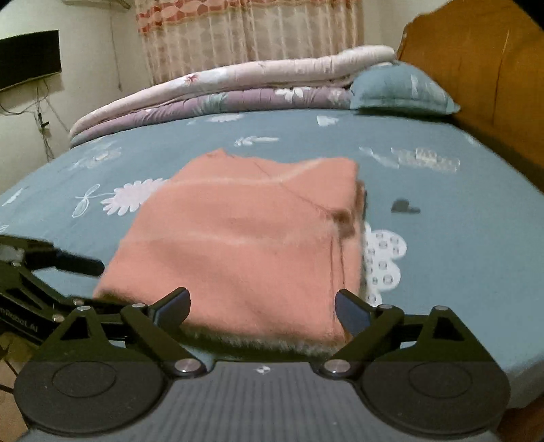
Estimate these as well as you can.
Query: Which one is more distant from the lens: the sheet at pixel (459, 210) or the curtain at pixel (251, 34)? Answer in a sentence.
Result: That would be the curtain.
Query: Which one is more distant from the lens: the garment at pixel (244, 245) or the blue pillow at pixel (402, 87)? Answer in a sentence.
Result: That would be the blue pillow.
Query: Which one is more distant from the lens: point (342, 265) or point (130, 138)? Answer in a sentence.
Result: That would be point (130, 138).
Query: Which one is more distant from the lens: point (65, 99) or point (147, 49)? Answer in a sentence.
Result: That would be point (147, 49).
Query: Which one is more distant from the lens: point (431, 84) or point (194, 83)? Answer in a sentence.
Result: That would be point (194, 83).
Query: Work out how far point (157, 335) is from the camera's viewpoint. Answer in a sentence.
Result: Its depth is about 7.0 cm.
